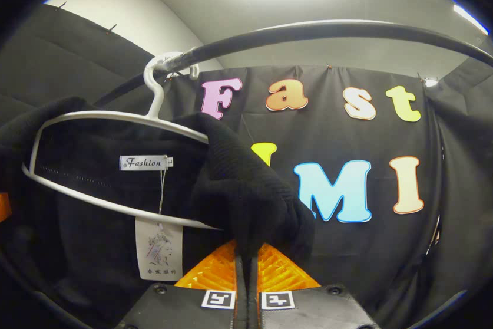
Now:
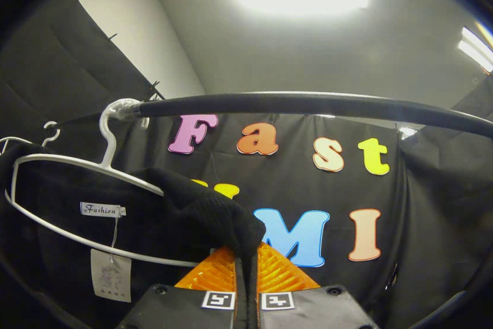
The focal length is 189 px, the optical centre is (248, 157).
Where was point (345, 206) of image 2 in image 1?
[384, 154]
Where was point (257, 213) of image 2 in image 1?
[297, 169]
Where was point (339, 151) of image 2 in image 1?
[369, 100]
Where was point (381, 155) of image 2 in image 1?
[410, 102]
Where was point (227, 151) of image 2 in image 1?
[257, 111]
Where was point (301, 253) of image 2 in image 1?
[347, 207]
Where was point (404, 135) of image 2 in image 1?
[428, 83]
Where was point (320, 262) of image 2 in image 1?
[367, 216]
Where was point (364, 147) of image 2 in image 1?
[392, 94]
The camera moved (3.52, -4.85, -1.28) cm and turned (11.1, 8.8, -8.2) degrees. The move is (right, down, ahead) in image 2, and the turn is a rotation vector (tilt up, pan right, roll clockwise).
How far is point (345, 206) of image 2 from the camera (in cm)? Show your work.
Same point in image 1: (384, 154)
Lens distortion: too large to triangulate
Depth by eye ≈ 76.7 cm
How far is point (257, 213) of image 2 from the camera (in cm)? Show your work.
Same point in image 1: (297, 169)
Lens distortion: too large to triangulate
Depth by eye ≈ 81.3 cm
